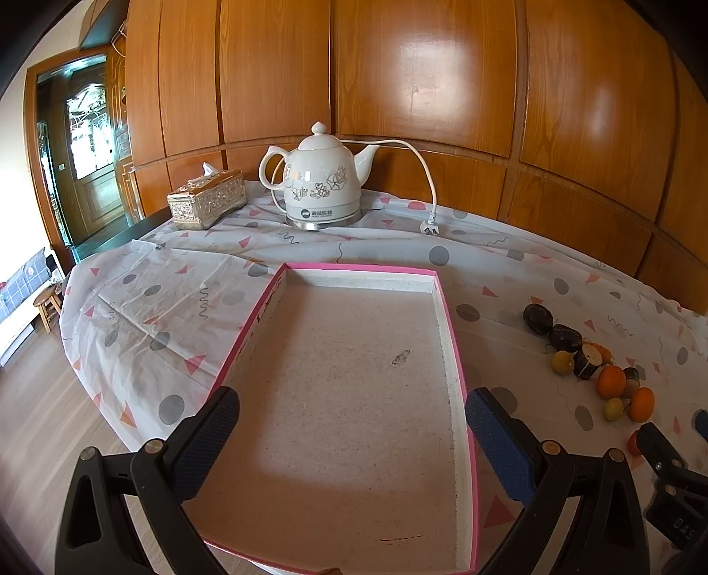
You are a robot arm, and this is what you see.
(1) what's the gap in depth from the surface at (295, 351) to the surface at (561, 193)
In centimetres, please.
Solution: The depth of the surface at (561, 193) exceeds that of the surface at (295, 351) by 12.7 cm.
(2) hey which is further back, the surface at (390, 411) or the surface at (303, 498)
Solution: Comparing the surface at (390, 411) with the surface at (303, 498), the object at greater depth is the surface at (390, 411).
(3) What distance is the surface at (429, 489) from the camera at? In centimetres, please.
Solution: The estimated depth of the surface at (429, 489) from the camera is 14.7 cm.
(4) How do the surface at (274, 386) and the surface at (160, 173) compare, which is closer to the camera?
Solution: Of the surface at (274, 386) and the surface at (160, 173), the lower depth value goes to the surface at (274, 386).
(5) How far is the surface at (390, 411) located from the surface at (160, 173)? In centimetres, please.
Solution: The 3D distance between the surface at (390, 411) and the surface at (160, 173) comes to 118.6 cm.
